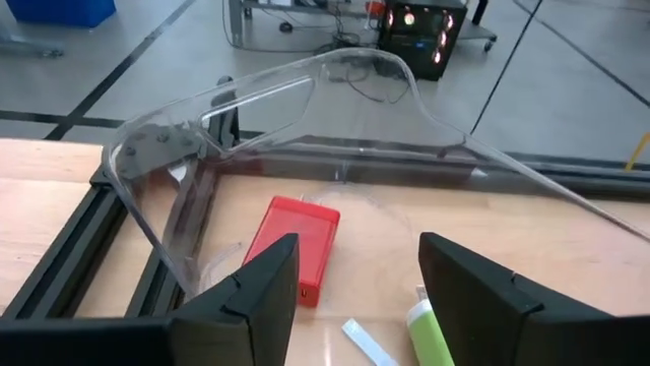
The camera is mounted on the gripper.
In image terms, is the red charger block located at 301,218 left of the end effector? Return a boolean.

True

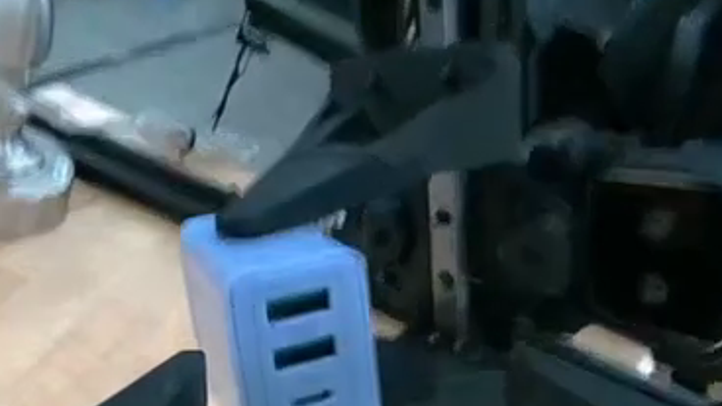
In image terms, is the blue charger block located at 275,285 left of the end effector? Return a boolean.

True

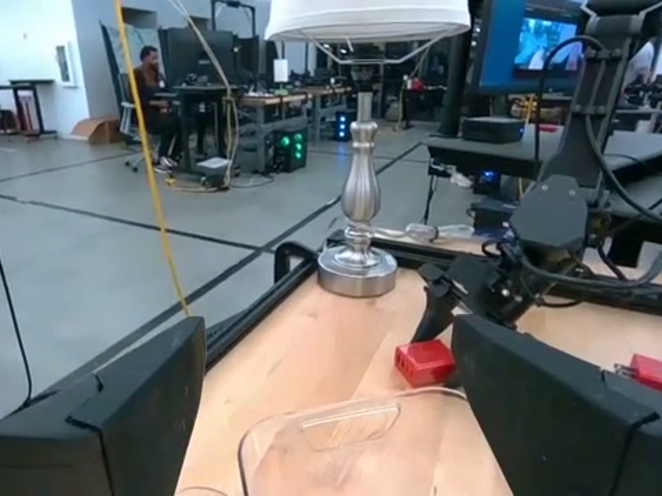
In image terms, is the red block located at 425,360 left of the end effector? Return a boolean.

False

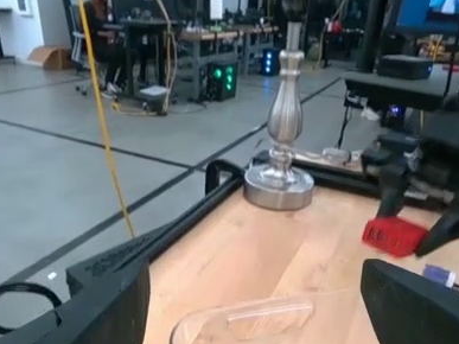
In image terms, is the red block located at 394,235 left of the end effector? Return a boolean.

False

